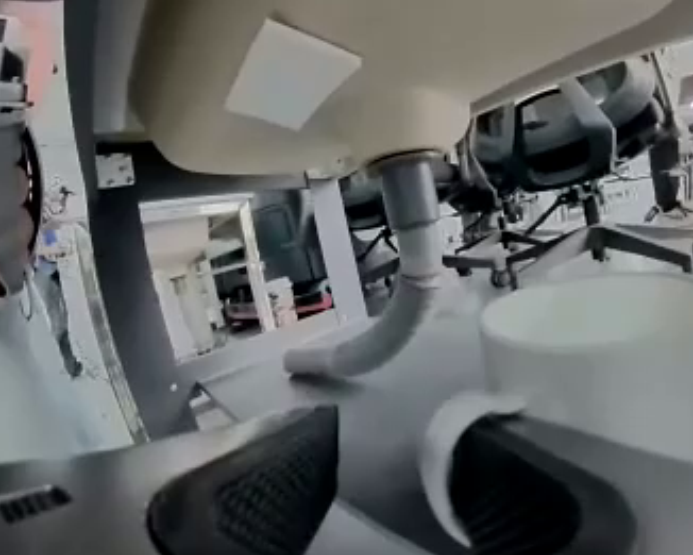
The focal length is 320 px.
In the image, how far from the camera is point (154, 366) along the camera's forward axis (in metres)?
0.387

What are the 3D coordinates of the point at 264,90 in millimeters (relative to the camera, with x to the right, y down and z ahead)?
(-50, -108, 170)

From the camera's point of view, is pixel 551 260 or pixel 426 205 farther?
pixel 551 260

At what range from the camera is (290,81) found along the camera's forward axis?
0.160 metres

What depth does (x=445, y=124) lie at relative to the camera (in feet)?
0.659

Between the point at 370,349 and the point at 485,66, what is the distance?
0.750ft

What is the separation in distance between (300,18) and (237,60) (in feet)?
0.158

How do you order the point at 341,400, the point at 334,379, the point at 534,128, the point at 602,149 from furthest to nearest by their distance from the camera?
the point at 534,128
the point at 602,149
the point at 334,379
the point at 341,400

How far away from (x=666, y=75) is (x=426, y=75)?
0.836m

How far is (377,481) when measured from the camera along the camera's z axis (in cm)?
16.4

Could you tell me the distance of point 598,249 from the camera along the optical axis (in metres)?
0.712

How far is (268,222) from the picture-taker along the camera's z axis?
1259 mm

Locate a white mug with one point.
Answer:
(615,356)

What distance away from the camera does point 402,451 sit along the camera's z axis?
0.609ft

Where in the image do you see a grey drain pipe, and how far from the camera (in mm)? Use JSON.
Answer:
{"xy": [419, 254], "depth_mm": 215}

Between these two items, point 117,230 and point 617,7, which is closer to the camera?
point 617,7

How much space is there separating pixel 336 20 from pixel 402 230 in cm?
13.6

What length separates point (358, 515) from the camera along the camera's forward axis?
0.470 feet

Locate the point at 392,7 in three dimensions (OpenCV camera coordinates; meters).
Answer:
(0.017, -0.118, 0.112)
